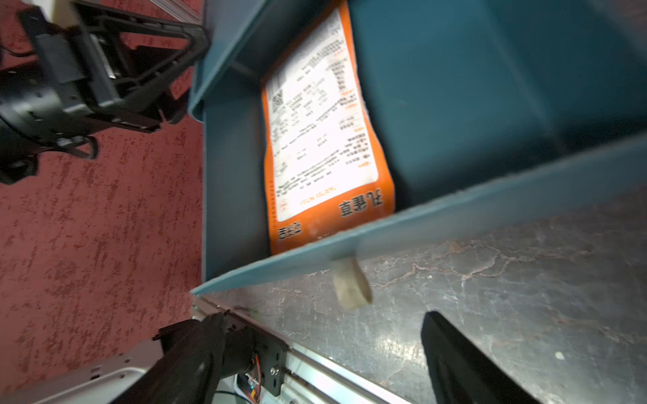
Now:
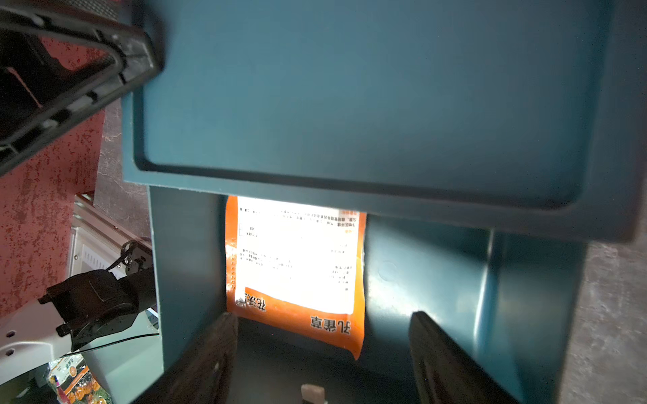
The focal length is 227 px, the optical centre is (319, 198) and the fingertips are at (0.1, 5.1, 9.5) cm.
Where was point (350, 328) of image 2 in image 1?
[381, 195]
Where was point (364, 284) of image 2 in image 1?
[377, 135]
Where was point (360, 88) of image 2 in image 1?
out of view
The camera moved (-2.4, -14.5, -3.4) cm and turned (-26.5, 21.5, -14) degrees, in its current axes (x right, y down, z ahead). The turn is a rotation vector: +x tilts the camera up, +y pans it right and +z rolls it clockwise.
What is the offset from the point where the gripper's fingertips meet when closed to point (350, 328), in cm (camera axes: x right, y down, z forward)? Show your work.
Same point in image 1: (381, 195)
Lens distortion: small
With the camera's turn undone = (381, 195) rotated by (26.5, -21.5, 14) degrees = (308, 89)
Shift in y = 89 - 328 = -239 px
Pixels from centre = 89 - 198 = -109 px
Depth = (focal length * move down - pixels from centre * move ahead) / shift = (227 * (-14.5) - (-109) * (-3.4)) / (-239) = (-3291.5 - 370.6) / (-239) = -3662.1 / (-239) = 15.3 cm
Right of the camera ~ 2.1 cm
Down from the camera ~ 8.2 cm
From the fingertips = (right, down, depth) - fingertips = (2.1, 8.2, 15.3) - (0.1, 5.1, 9.5) = (2.0, 3.1, 5.8) cm
Would closing now pinch that exact spot? no
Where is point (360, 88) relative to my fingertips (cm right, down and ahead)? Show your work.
Same point in image 1: out of view, so can't triangulate
Estimated depth ~ 7.6 cm
Right of the camera ~ 1.4 cm
Down from the camera ~ -3.4 cm
From the fingertips = (right, down, depth) - fingertips = (1.4, -3.4, 7.6) - (0.1, 5.1, 9.5) = (1.3, -8.5, -1.9) cm
Would closing now pinch that exact spot? no
